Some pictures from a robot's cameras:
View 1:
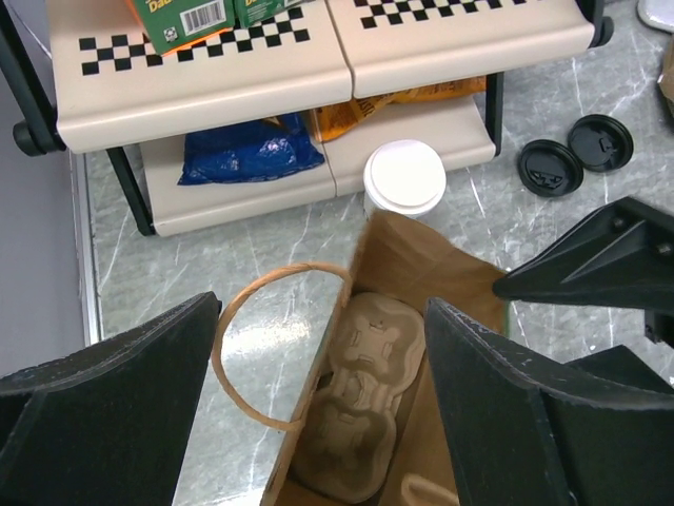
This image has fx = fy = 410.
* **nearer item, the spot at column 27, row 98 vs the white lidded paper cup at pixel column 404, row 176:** the spot at column 27, row 98
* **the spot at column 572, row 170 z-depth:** 0.587 meters
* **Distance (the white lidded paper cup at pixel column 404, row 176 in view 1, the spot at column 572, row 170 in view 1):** 0.307 meters
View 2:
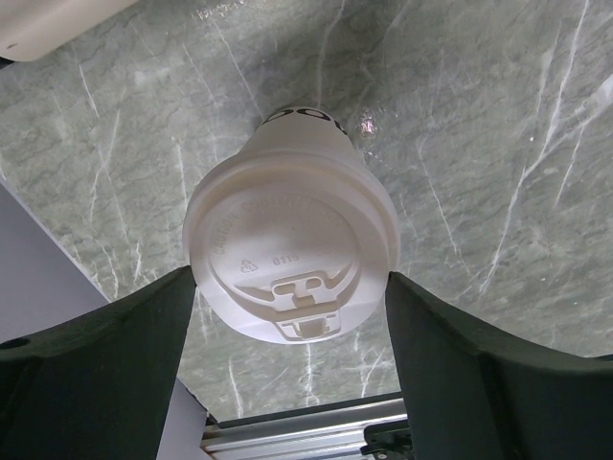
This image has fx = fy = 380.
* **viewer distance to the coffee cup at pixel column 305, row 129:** 0.174 meters
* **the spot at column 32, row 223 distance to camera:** 0.288 meters
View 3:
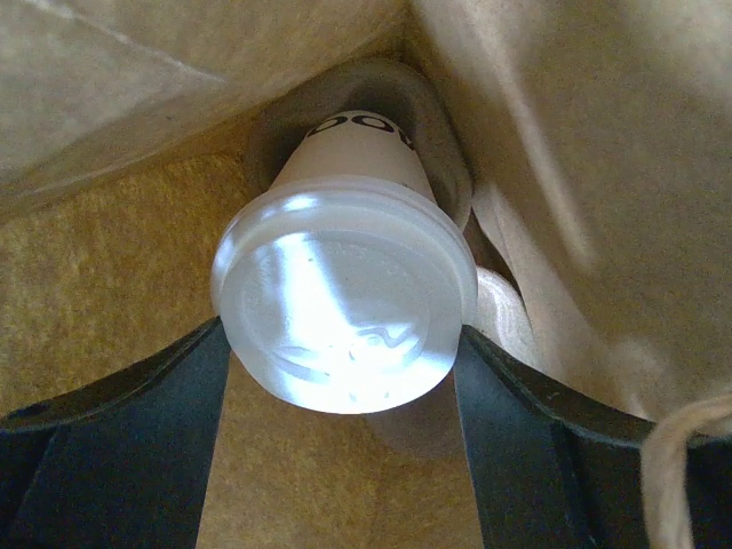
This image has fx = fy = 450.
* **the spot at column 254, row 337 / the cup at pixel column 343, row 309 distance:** 0.030 meters
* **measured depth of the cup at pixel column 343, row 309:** 0.136 meters
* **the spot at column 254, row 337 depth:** 0.141 meters
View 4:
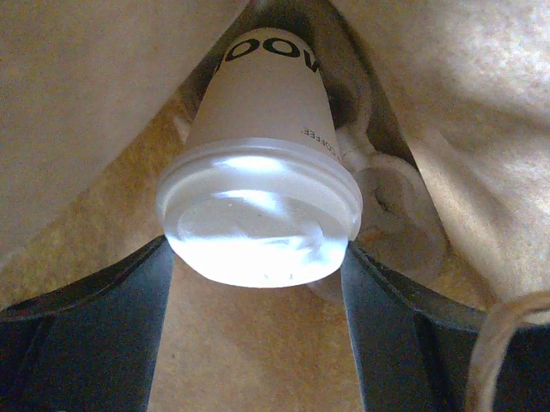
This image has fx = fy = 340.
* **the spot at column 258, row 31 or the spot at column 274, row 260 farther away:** the spot at column 258, row 31
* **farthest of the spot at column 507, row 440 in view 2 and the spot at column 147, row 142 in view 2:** the spot at column 147, row 142 in view 2
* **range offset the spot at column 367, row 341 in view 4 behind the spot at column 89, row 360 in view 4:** 0.031 meters
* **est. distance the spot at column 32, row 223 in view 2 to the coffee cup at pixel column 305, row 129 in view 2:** 0.244 meters
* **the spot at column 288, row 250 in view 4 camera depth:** 0.137 meters
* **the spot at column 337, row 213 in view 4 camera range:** 0.128 meters
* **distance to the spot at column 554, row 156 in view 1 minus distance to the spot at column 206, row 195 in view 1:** 0.079 meters
